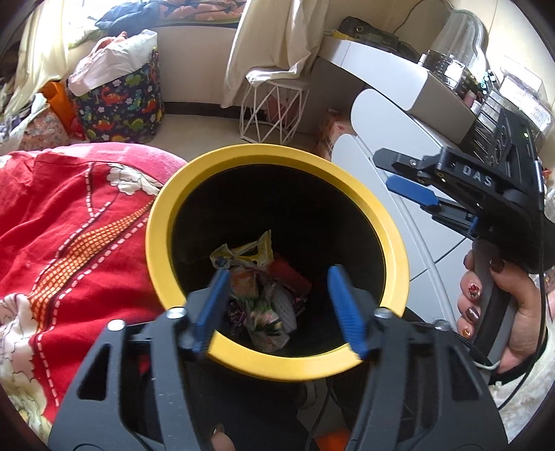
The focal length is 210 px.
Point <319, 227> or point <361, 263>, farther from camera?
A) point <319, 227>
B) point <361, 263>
A) point <319, 227>
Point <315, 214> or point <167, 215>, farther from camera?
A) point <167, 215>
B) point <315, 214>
B) point <315, 214>
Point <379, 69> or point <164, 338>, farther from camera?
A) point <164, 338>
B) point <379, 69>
B) point <379, 69>
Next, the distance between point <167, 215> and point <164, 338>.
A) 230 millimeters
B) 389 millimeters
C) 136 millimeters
C) 136 millimeters
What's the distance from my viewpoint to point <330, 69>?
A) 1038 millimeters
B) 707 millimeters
A) 1038 millimeters
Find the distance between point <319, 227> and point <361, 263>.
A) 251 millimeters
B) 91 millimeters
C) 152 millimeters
B) 91 millimeters
